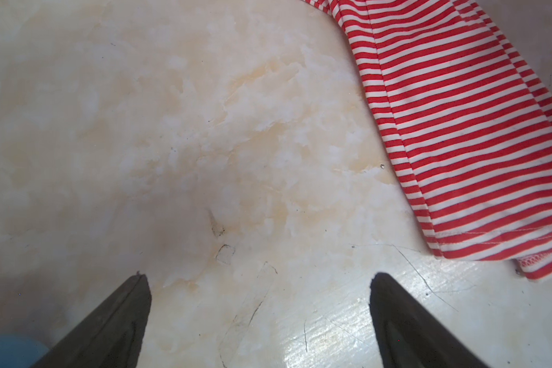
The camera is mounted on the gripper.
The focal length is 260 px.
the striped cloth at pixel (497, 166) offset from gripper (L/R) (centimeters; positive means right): 19.3
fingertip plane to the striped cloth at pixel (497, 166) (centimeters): 11.7
